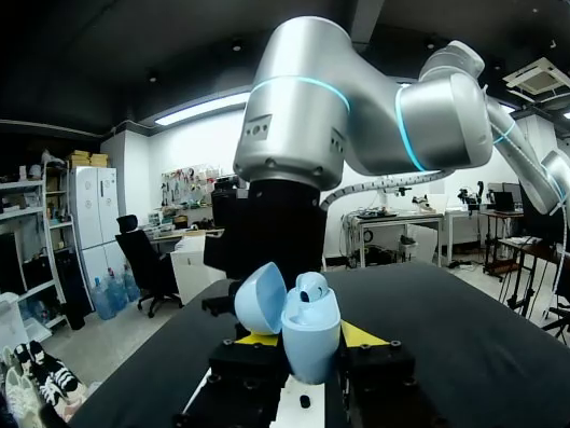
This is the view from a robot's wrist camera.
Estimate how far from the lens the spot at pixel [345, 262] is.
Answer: Approximately 3125 mm
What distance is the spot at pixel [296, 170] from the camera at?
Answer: Approximately 162 mm
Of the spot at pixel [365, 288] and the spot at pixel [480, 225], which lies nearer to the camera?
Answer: The spot at pixel [365, 288]
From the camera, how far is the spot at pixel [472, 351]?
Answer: Approximately 186 mm
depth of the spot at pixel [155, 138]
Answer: Approximately 3496 mm
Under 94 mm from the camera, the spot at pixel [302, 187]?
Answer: No
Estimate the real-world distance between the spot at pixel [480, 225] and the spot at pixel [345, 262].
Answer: Approximately 2260 mm
